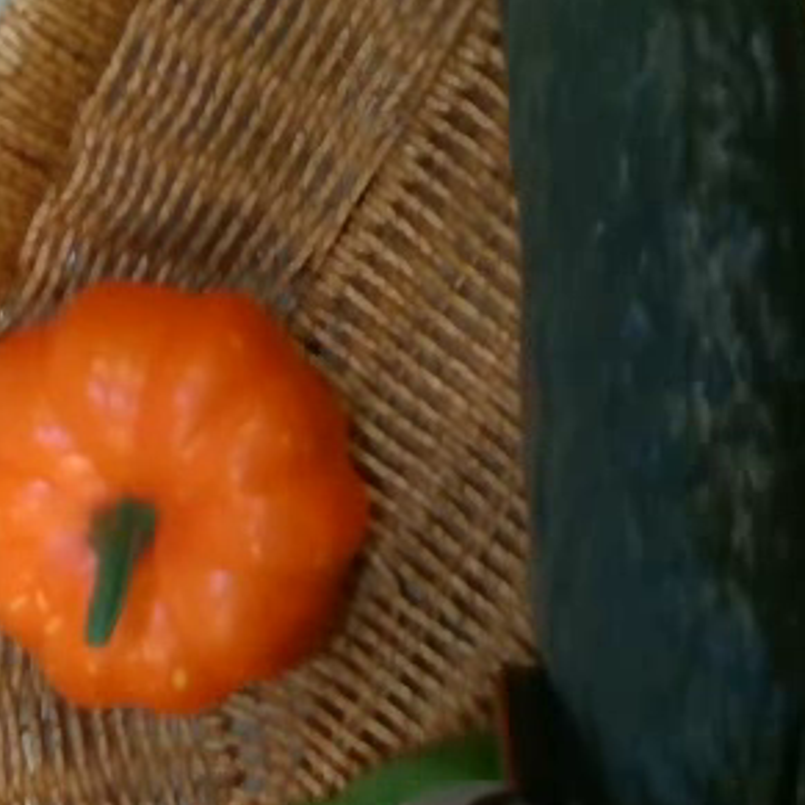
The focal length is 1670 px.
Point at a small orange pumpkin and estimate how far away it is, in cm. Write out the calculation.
Pixel: (147, 491)
Edges: (47, 317), (267, 682)
Size in pixels = sqrt((267 - 47)^2 + (682 - 317)^2) = 426 px
True size ≈ 7.8 cm
Distance from the camera = focal length * true size / size in pixels = 1670 * 7.8 / 426 = 30.6 cm
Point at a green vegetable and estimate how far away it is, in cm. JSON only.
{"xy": [377, 798], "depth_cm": 25.8}
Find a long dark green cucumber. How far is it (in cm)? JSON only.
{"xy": [668, 363], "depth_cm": 15.6}
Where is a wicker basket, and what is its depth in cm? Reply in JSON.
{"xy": [186, 112], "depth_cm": 31.3}
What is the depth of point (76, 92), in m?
0.300
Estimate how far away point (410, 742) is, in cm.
33.4
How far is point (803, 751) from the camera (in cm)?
15.8
